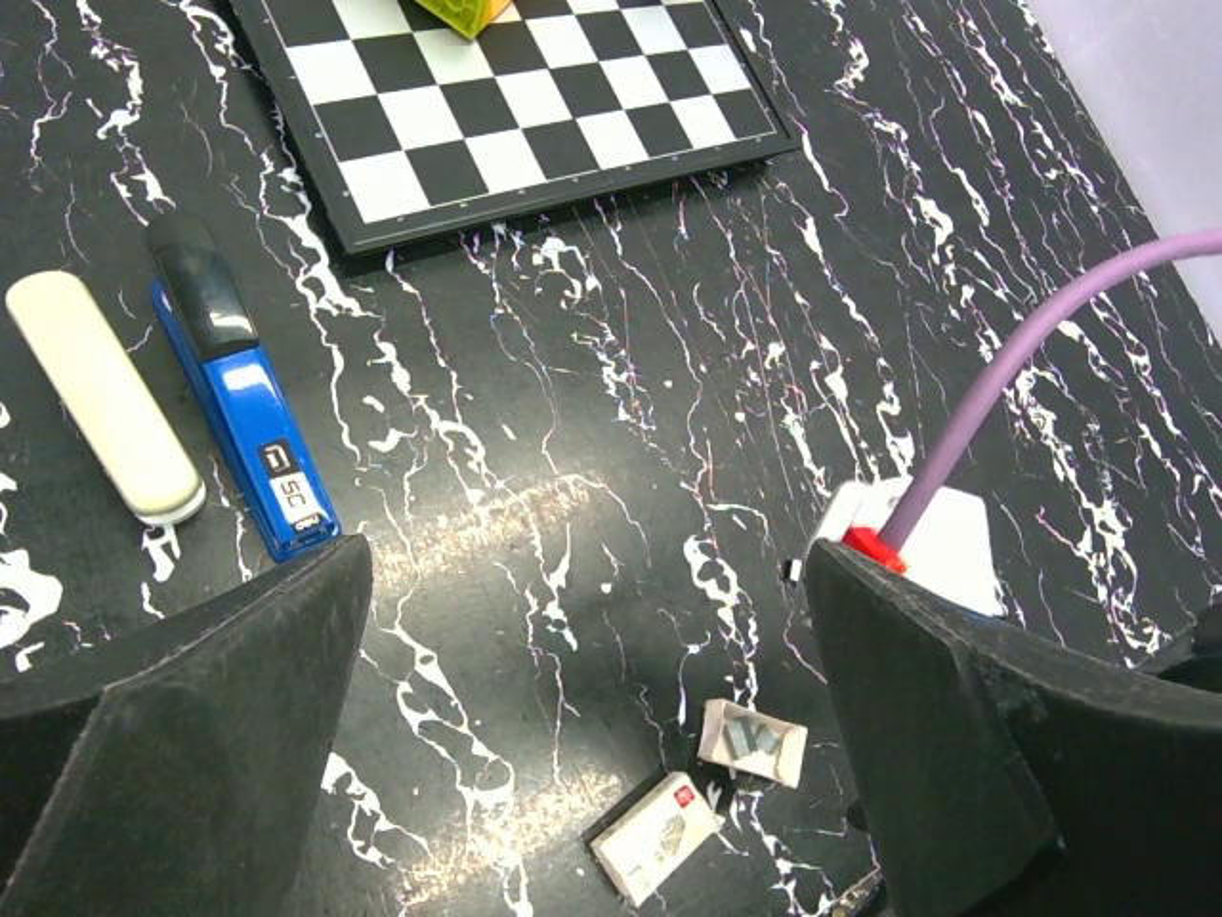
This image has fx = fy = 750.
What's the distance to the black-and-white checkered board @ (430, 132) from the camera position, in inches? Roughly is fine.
It's roughly 16 inches from the lens.
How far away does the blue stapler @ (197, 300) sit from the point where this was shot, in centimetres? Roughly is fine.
Roughly 30 centimetres.
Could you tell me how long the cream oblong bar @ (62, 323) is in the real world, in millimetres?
My estimate is 110 millimetres.
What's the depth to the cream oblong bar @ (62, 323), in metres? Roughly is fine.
The depth is 0.29 metres.
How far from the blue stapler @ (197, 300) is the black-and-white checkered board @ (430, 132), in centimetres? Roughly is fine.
About 17 centimetres apart.
